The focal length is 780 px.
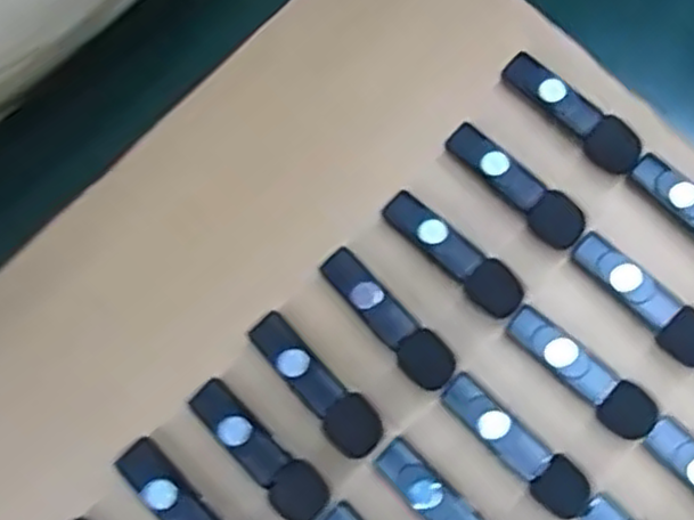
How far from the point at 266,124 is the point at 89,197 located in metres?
0.086

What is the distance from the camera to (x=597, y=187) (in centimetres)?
30.6

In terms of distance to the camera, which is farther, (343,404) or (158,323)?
(158,323)

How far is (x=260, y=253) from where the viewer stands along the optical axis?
37.7 cm

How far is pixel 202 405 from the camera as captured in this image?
1.010 feet

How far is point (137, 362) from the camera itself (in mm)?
370

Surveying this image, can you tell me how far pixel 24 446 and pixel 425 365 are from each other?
0.576 ft

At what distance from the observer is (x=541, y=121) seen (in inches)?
12.47

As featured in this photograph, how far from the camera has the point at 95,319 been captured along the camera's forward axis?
37.5 cm

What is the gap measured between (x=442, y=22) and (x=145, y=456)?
0.713 ft

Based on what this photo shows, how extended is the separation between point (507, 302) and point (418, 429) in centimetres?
6.0

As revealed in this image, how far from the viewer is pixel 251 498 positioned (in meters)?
0.309

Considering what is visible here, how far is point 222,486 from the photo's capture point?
31.0cm

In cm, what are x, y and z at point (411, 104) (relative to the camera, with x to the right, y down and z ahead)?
(3.0, -7.2, 35.5)

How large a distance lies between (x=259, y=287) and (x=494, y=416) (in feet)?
0.455

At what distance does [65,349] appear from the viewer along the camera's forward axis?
369 mm

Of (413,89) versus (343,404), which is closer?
(343,404)

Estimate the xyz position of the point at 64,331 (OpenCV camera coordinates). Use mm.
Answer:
(-121, 31, 371)

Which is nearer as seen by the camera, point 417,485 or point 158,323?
point 417,485

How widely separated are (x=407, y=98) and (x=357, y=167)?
0.130 ft

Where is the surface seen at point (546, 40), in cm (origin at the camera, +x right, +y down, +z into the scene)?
(8.6, -9.5, 32.2)
